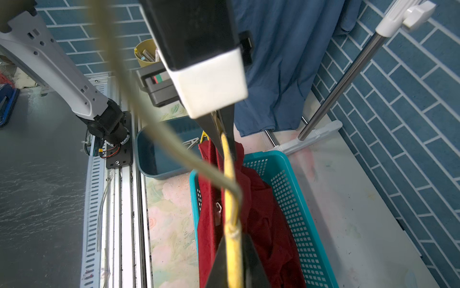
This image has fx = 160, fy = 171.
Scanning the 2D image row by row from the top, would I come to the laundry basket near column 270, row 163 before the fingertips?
Yes.

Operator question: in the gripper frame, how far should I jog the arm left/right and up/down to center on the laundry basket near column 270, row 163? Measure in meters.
0.106 m to the right, 0.152 m down.

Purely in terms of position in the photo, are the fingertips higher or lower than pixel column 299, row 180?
Lower.

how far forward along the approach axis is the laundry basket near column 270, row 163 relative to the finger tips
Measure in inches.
13.2 in.

